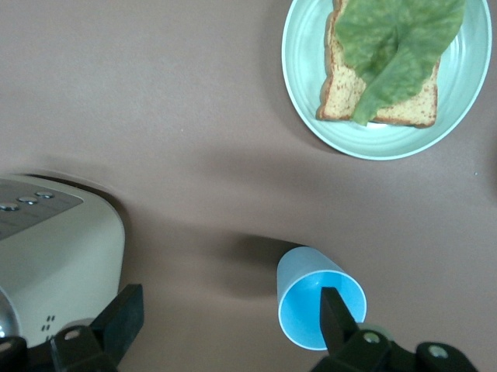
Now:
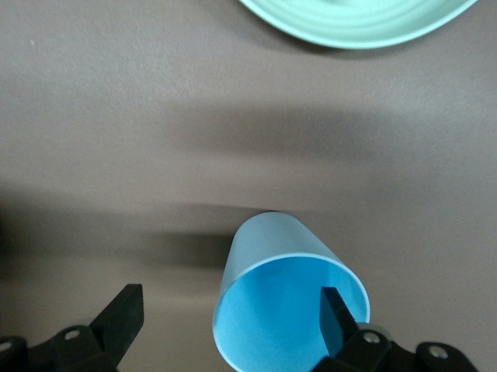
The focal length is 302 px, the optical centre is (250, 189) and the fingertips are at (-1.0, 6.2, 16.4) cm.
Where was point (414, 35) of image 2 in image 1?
[403, 155]
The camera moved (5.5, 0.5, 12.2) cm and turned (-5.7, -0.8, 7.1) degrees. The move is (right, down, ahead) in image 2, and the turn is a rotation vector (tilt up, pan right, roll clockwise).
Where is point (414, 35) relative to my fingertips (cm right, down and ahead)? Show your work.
Same point in image 1: (403, 155)
Lens distortion: small
Without the rotation = (403, 155) rotated by (5.7, 0.8, -7.1) degrees = (404, 104)
Shift in y = 104 - 35 = 69 px
Pixels from centre = 104 - 189 = -85 px
Depth = (focal length * move down - pixels from centre * move ahead) / shift = (302 * 0.5 - (-85) * 12.2) / 69 = (151 - (-1037)) / 69 = 1188 / 69 = 17.2 cm
Right of the camera = (x - centre x) * depth / focal length = (414 - 250) * 17.2 / 302 = 9.3 cm
Down from the camera = (y - centre y) * depth / focal length = (35 - 189) * 17.2 / 302 = -8.8 cm
Offset = (right, down, depth) - fingertips = (9.3, -8.8, 17.2) - (-1.0, 6.2, 16.4) = (10.3, -15.0, 0.8) cm
Would closing now pinch that exact spot? no
